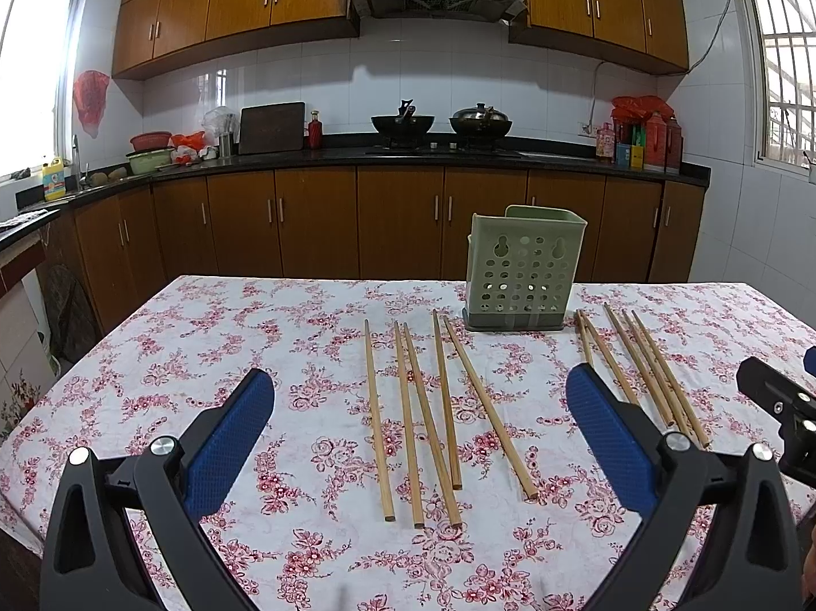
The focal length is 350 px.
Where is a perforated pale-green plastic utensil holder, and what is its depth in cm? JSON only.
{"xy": [524, 254], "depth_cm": 37.7}
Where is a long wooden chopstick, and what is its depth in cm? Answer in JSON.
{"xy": [445, 481], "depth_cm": 21.6}
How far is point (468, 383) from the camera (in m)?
0.324
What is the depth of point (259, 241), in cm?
152.9
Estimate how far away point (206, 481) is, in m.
0.063
